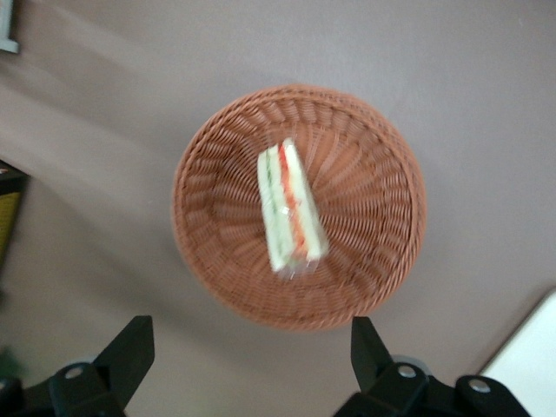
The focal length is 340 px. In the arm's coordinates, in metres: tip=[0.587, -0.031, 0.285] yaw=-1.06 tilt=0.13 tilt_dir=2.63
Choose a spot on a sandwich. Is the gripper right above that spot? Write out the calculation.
Sandwich: at (288, 209)
Going straight down, the gripper lands at: (287, 222)
Error right in the picture ≈ -0.001 m
Error up in the picture ≈ 0.011 m
Picture right, in the arm's axes = (cos(yaw), sin(yaw)) = (cos(-1.06), sin(-1.06)) = (0.489, -0.872)
Picture up, in the arm's axes = (-sin(yaw), cos(yaw)) = (0.872, 0.489)
Move = error right * picture right + error up * picture up = -0.001 * (0.489, -0.872) + 0.011 * (0.872, 0.489) = (0.009, 0.006) m
New position = tip + move = (0.587, -0.031) + (0.009, 0.006) = (0.596, -0.025) m
Length of the move = sqrt(0.009^2 + 0.006^2) = 0.011 m
Lined up (within 0.02 m)? 0.011 < 0.02, so yes
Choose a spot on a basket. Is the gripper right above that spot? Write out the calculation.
Basket: at (382, 261)
Going straight down, the gripper lands at: (287, 222)
Error right in the picture ≈ 0.110 m
Error up in the picture ≈ -0.068 m
Picture right, in the arm's axes = (cos(yaw), sin(yaw)) = (cos(-1.06), sin(-1.06)) = (0.489, -0.872)
Picture up, in the arm's axes = (-sin(yaw), cos(yaw)) = (0.872, 0.489)
Move = error right * picture right + error up * picture up = 0.110 * (0.489, -0.872) + (-0.068) * (0.872, 0.489) = (-0.006, -0.129) m
New position = tip + move = (0.587, -0.031) + (-0.006, -0.129) = (0.581, -0.160) m
Length of the move = sqrt((-0.006)^2 + (-0.129)^2) = 0.129 m
Lined up (within 0.02 m)? 0.129 >= 0.02, so no
